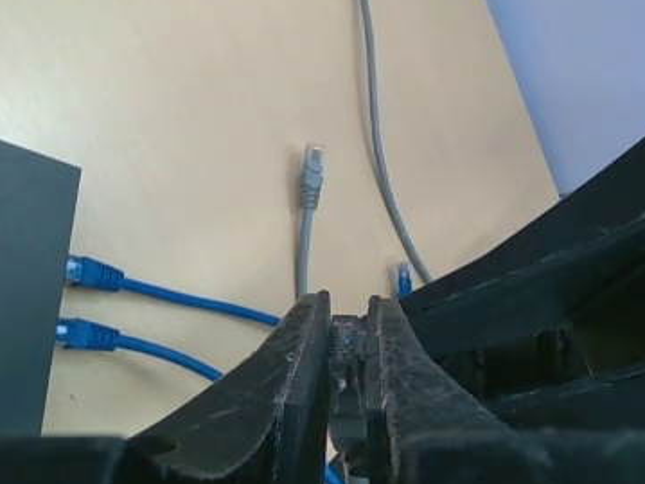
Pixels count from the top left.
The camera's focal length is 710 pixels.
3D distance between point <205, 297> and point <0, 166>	13.2 cm.
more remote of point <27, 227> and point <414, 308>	Point <27, 227>.
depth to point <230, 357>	39.5 cm.
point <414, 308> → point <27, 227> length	19.6 cm.
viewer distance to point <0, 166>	29.3 cm.
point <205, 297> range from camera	39.0 cm.
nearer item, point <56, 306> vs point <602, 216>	Point <602, 216>.
